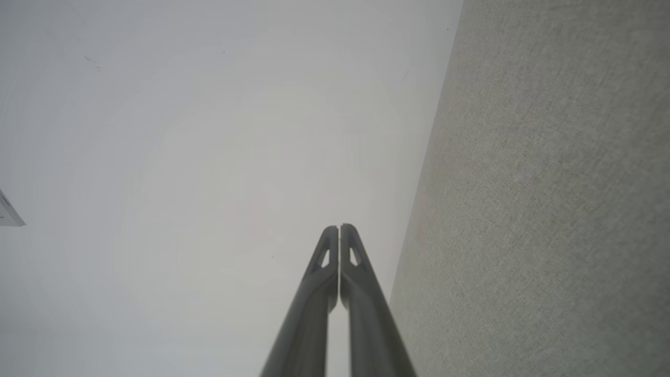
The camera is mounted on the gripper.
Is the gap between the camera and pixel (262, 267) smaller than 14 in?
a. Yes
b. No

b. No

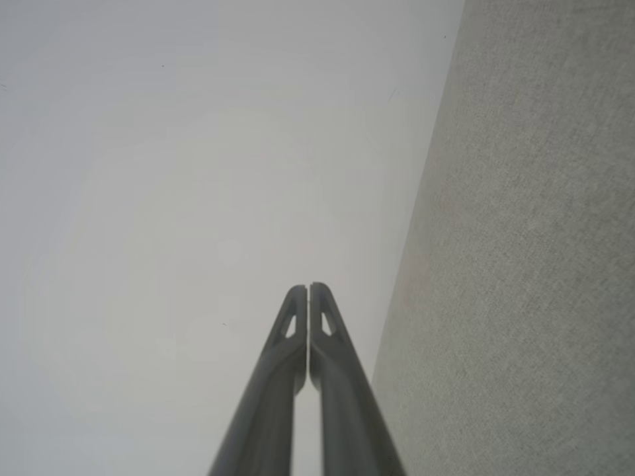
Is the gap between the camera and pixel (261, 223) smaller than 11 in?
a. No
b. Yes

a. No

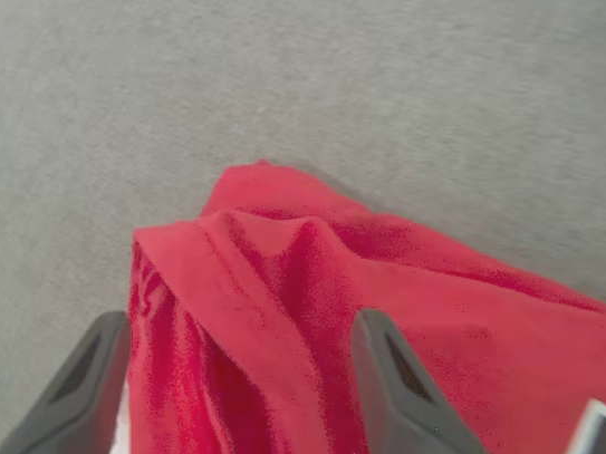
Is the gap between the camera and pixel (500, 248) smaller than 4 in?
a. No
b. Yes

a. No

